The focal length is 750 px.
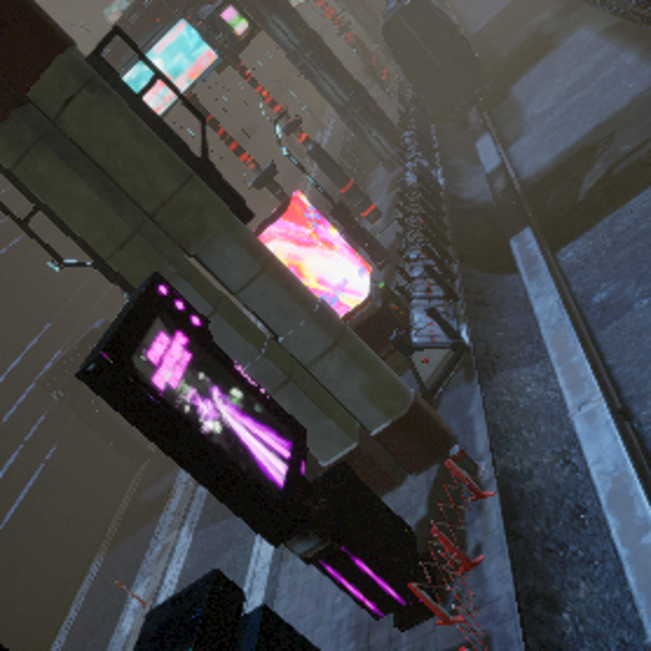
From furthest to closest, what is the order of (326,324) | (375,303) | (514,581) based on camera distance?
1. (375,303)
2. (326,324)
3. (514,581)

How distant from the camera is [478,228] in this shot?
22.7 metres

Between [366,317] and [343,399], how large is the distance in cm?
530

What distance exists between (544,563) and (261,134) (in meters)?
57.7

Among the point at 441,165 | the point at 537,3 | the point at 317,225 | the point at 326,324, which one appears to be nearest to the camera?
the point at 326,324

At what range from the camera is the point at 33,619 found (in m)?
20.9

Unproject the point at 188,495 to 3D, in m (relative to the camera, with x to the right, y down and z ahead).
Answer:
(-4.02, 4.98, 21.61)

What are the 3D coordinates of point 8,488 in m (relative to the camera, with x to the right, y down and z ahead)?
(-9.84, 5.06, 22.66)

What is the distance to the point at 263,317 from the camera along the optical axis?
1255 cm

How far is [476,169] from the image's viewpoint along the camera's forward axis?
27788mm

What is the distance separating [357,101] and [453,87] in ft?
14.0

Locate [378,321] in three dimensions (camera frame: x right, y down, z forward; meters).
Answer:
(1.24, -0.06, 18.17)

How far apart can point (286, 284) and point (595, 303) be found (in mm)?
7215

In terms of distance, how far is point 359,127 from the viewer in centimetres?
3200

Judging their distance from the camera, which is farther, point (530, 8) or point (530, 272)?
point (530, 8)

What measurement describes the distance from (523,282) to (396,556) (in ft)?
28.0

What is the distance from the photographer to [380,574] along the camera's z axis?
10210mm

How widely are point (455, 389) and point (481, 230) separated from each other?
8.70 metres

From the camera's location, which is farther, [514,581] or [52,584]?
[52,584]

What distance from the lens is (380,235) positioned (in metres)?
27.1

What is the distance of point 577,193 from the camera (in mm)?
20536

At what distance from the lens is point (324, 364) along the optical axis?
1281 cm

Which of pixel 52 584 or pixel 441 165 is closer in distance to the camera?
pixel 52 584
